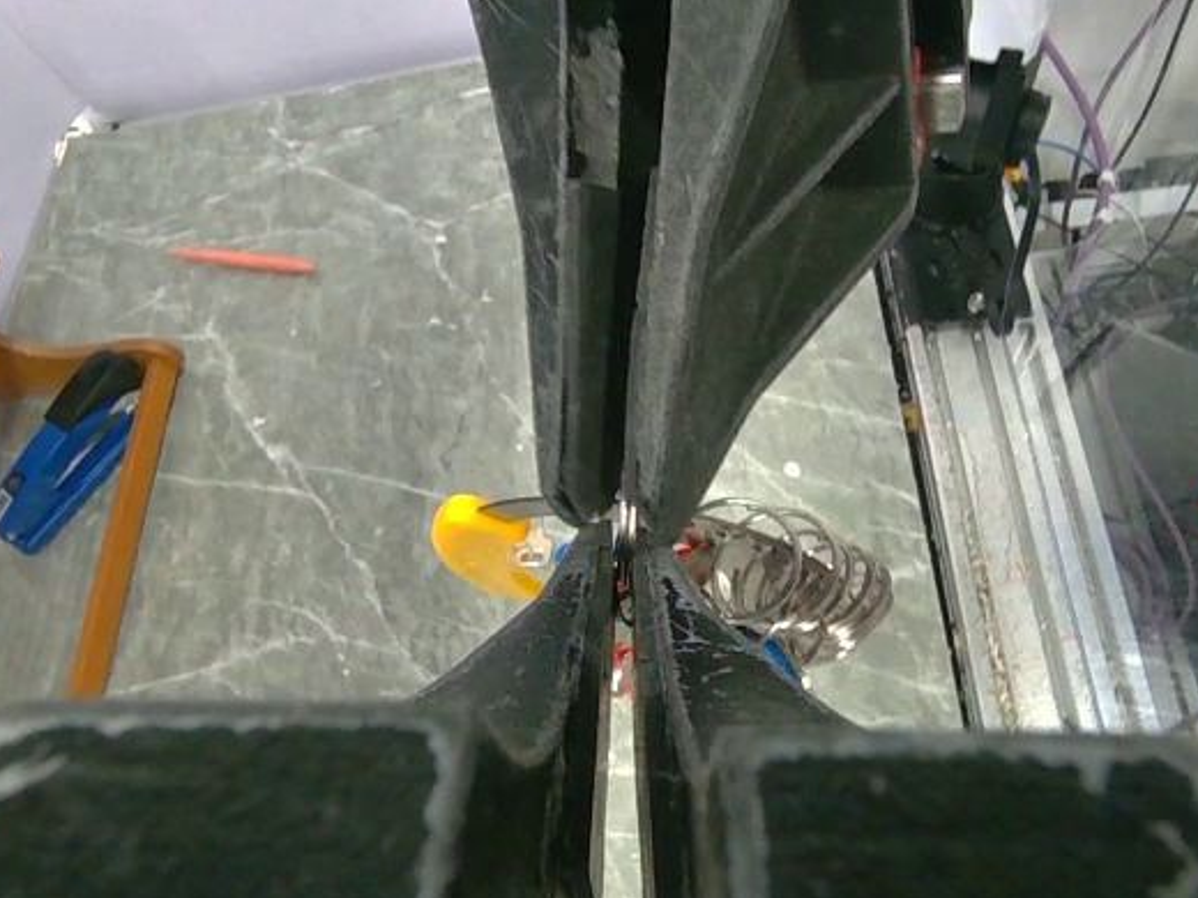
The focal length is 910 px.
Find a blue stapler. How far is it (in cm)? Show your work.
Position in the image: (79, 443)
Opposite edges: (14, 543), (132, 359)
Apparent size = sqrt((132 - 14)^2 + (543 - 359)^2) = 219 px
Actual size ≈ 14.9 cm
Distance from the camera = focal length * actual size / apparent size = 910 * 14.9 / 219 = 61.9 cm
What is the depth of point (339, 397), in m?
0.655
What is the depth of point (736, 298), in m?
0.127
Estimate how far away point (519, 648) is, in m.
0.090
